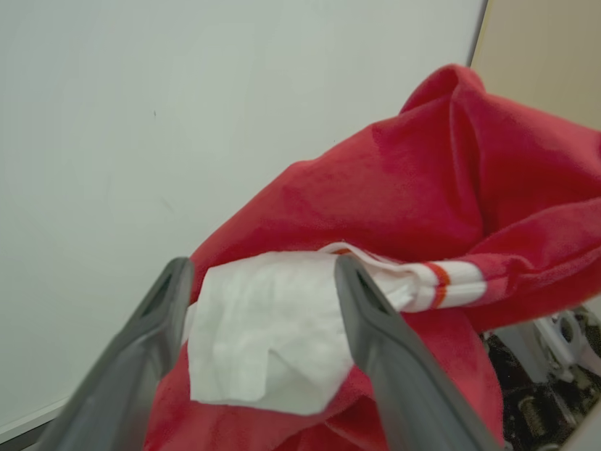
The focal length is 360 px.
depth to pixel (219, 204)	768 millimetres
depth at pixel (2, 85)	418 millimetres
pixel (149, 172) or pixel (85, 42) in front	pixel (85, 42)
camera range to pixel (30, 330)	519 millimetres
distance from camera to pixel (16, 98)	434 millimetres
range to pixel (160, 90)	594 millimetres
